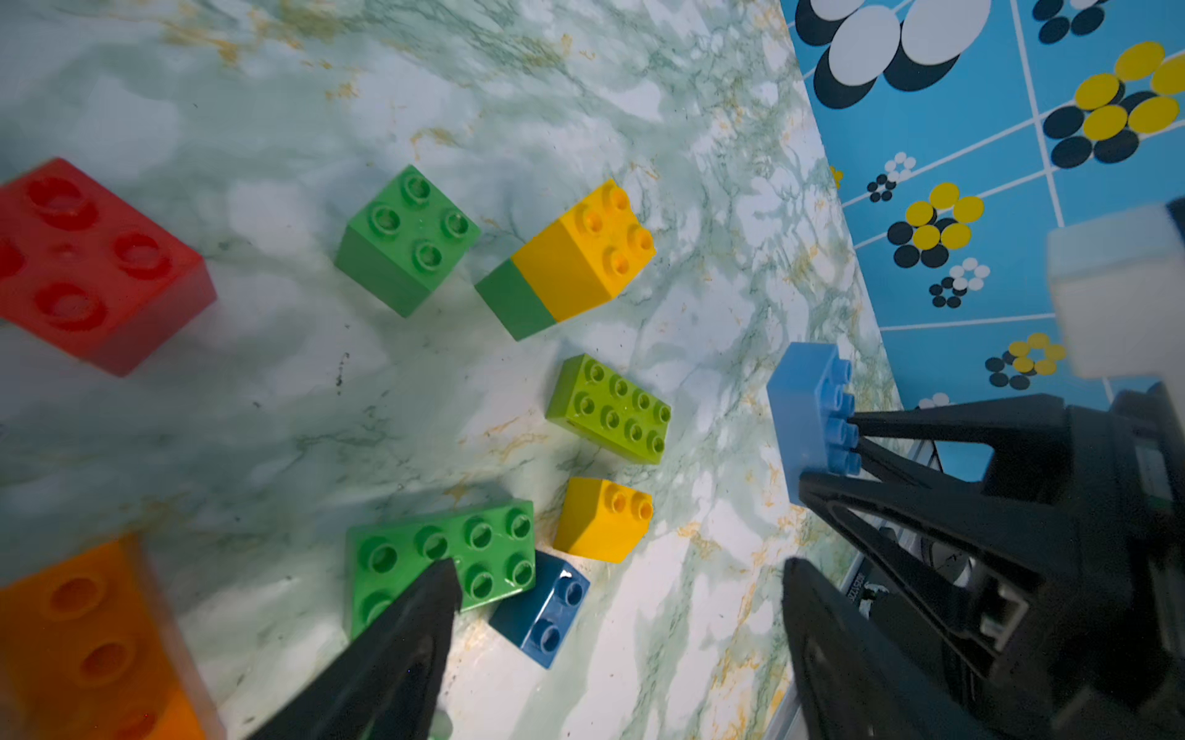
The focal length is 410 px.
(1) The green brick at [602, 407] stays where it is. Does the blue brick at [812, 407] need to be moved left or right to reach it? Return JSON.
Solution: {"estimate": "left"}
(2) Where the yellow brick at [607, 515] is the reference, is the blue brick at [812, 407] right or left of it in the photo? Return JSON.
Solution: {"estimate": "right"}
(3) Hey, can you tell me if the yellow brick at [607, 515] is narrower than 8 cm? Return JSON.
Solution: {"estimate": true}
